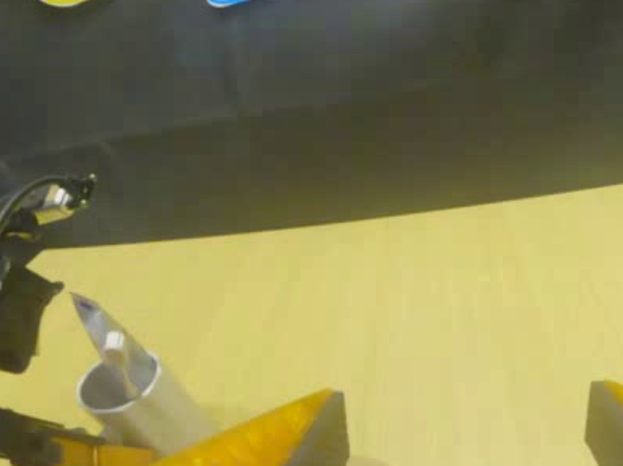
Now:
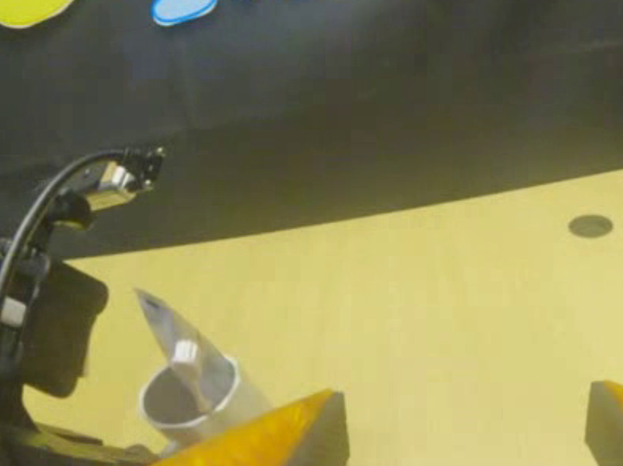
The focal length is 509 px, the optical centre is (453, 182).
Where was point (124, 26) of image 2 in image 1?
[174, 6]
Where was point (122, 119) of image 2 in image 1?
[169, 102]
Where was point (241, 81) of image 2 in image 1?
[297, 67]
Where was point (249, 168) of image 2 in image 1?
[301, 157]
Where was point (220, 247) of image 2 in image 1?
[267, 237]
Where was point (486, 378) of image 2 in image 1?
[550, 391]
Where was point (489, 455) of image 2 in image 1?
out of view
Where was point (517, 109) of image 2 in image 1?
[585, 107]
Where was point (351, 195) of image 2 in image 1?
[407, 189]
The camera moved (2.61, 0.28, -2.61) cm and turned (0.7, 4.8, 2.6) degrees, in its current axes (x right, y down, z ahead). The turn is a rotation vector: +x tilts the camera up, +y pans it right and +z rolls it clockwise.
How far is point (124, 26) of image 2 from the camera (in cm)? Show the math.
In image 1: (174, 6)
Lens distortion: too large to triangulate
Depth by eye ~ 63.0 cm
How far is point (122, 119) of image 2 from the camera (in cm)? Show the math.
In image 1: (169, 102)
Lens distortion: too large to triangulate
Depth by eye ~ 67.9 cm
